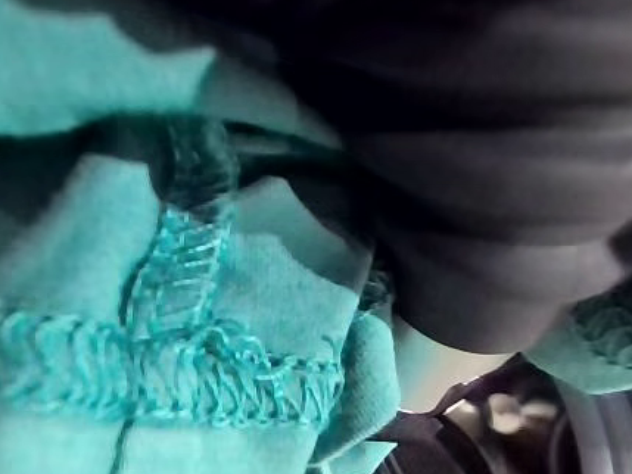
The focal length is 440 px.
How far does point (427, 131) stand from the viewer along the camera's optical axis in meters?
0.061

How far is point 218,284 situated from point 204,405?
1.7cm

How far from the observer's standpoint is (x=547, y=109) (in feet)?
0.180

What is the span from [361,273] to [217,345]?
24 millimetres

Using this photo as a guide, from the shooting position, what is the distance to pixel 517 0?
4.8 cm

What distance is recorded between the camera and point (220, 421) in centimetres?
5.9

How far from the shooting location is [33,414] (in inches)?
2.05

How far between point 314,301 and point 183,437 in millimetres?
26

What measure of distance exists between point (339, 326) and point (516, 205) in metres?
0.030

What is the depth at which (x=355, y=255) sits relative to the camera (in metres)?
0.069

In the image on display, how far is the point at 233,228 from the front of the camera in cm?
6.4

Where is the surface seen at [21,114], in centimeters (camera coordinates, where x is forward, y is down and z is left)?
(6.1, -1.6, 4.0)

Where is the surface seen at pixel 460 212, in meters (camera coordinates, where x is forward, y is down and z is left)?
(0.067, -0.003, -0.021)

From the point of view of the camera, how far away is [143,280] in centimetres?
6.0

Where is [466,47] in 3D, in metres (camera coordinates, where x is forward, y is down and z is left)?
(0.053, -0.021, -0.017)

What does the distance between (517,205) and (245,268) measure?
0.039 metres

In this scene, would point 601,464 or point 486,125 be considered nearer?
point 486,125

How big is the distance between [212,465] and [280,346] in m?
0.019

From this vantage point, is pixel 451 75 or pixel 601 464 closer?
pixel 451 75

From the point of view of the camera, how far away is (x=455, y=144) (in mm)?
61
